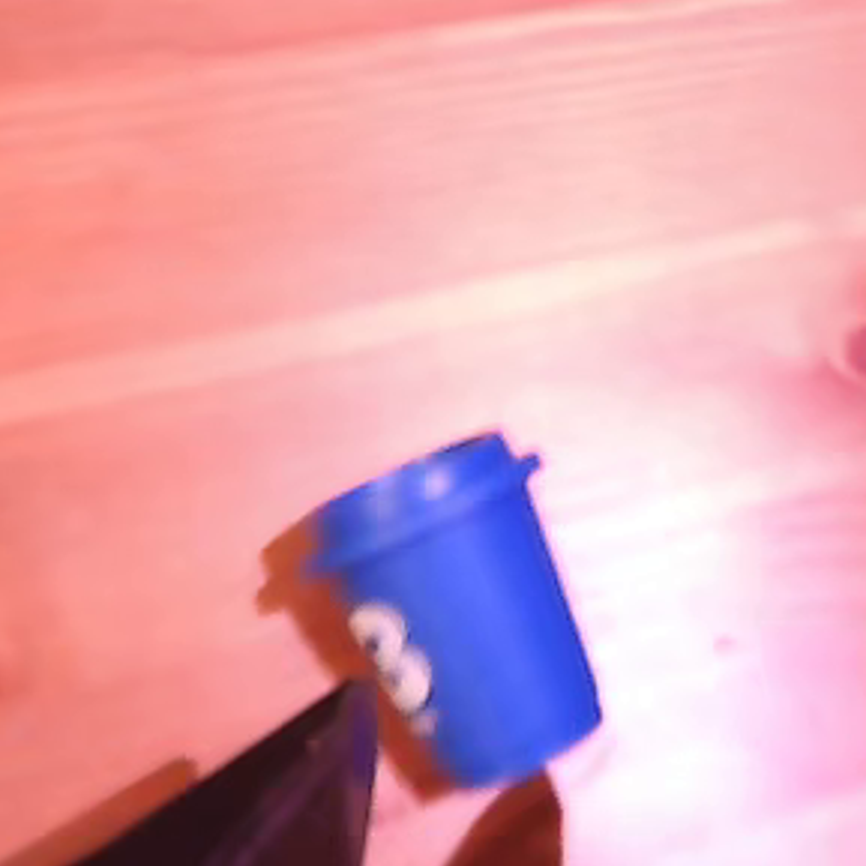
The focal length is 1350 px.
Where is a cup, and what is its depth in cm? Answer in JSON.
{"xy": [438, 561], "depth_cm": 17.3}
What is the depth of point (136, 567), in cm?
19.7
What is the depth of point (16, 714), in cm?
18.9
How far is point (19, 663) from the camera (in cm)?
19.0
